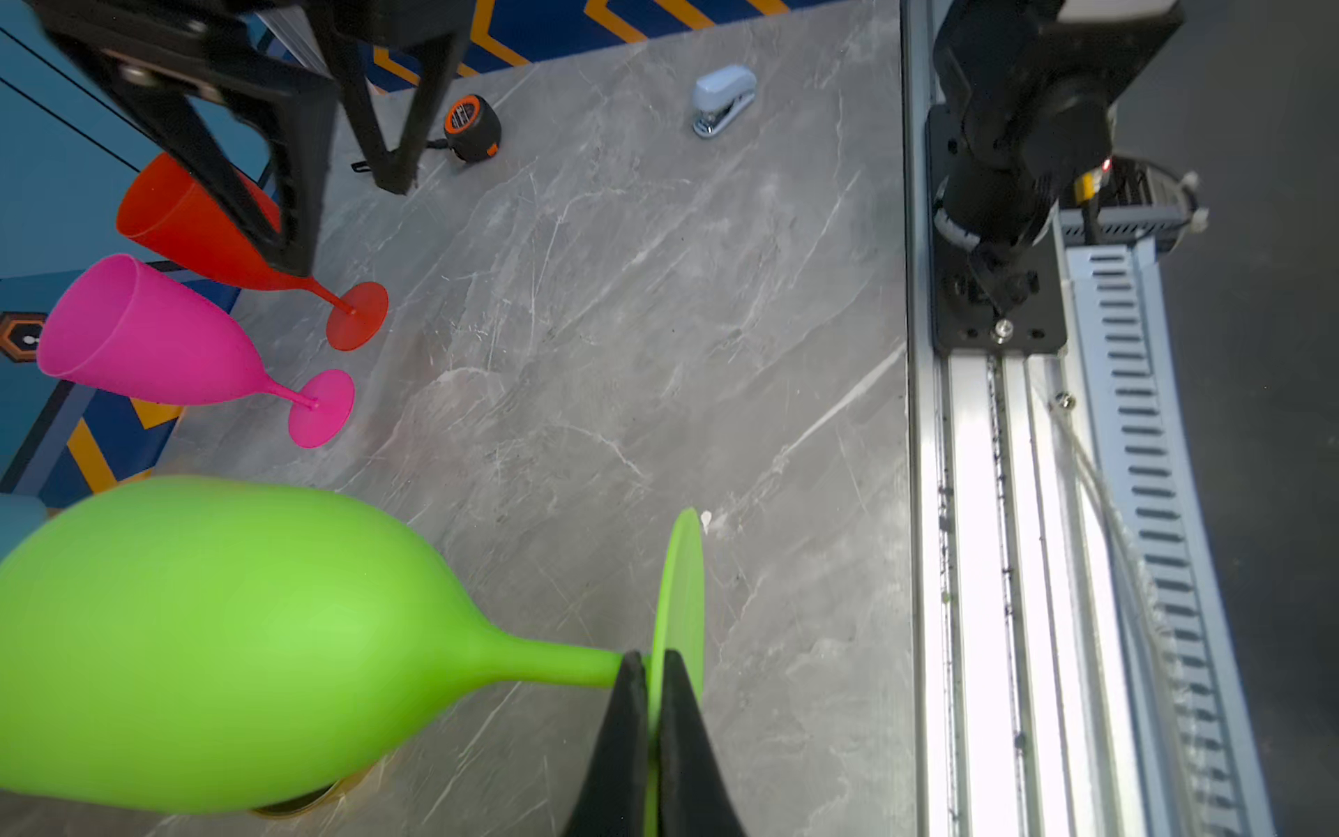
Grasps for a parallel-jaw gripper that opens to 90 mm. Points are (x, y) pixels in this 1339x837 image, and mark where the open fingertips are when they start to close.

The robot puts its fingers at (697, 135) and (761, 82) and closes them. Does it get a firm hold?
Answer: Yes

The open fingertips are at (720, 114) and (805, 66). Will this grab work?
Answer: No

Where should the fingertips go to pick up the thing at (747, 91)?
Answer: [[683, 127], [768, 81]]

